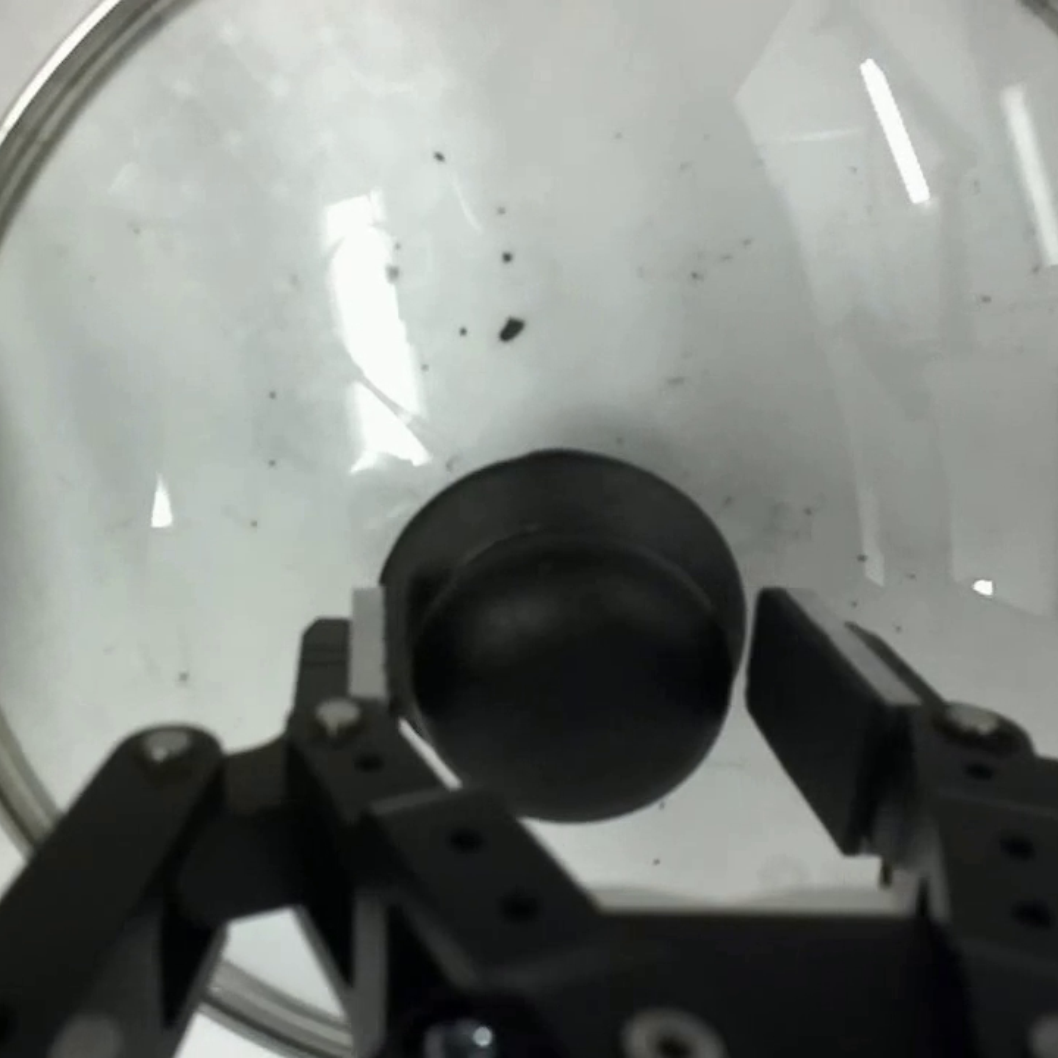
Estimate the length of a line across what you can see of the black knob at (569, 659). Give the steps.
Physical size ≈ 5.8 cm
Edges: (547, 450), (587, 822)
Size in the image = √((587 − 547)² + (822 − 450)²) = 374 px
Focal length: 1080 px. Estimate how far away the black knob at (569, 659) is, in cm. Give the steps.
Distance = focal length × physical size / size in the image = 1080 × 5.8 / 374 = 16.7 cm
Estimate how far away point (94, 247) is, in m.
0.196
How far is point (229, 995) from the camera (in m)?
0.234
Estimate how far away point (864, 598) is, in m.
0.205
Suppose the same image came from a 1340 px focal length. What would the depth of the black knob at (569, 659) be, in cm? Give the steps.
Distance = focal length × physical size / size in the image = 1340 × 5.8 / 374 = 20.8 cm
